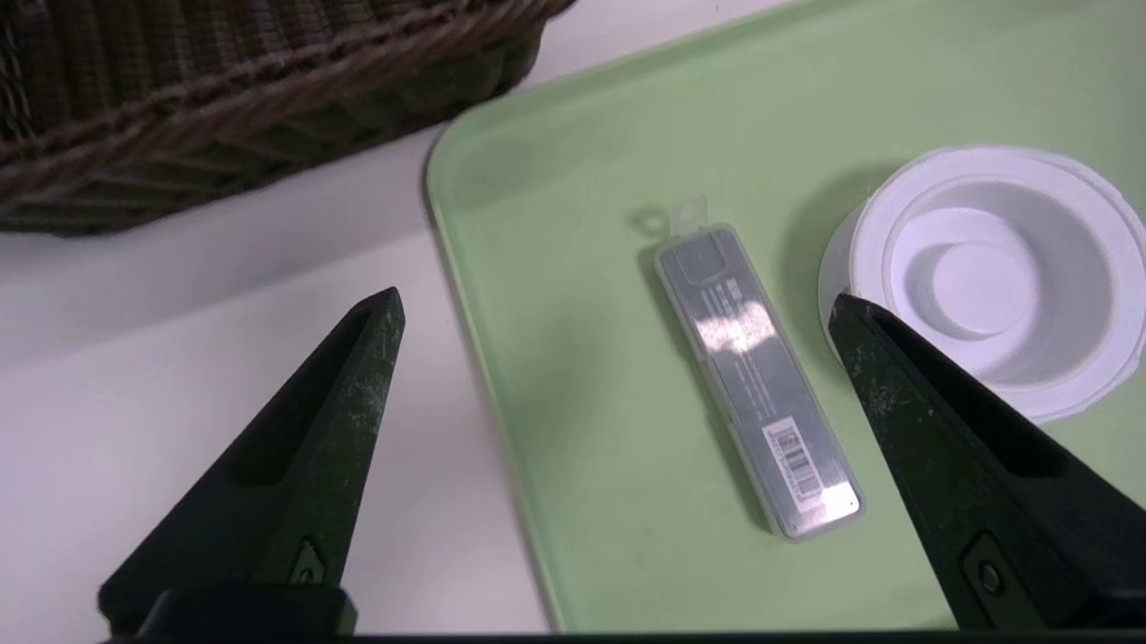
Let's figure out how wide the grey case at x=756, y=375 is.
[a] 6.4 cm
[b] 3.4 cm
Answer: [b] 3.4 cm
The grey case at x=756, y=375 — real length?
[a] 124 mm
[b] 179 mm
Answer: [a] 124 mm
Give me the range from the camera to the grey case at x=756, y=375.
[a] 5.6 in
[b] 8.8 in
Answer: [b] 8.8 in
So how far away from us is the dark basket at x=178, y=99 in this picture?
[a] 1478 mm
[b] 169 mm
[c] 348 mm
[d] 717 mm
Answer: [b] 169 mm
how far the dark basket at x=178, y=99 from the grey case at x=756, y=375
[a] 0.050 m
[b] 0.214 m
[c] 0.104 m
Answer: [b] 0.214 m
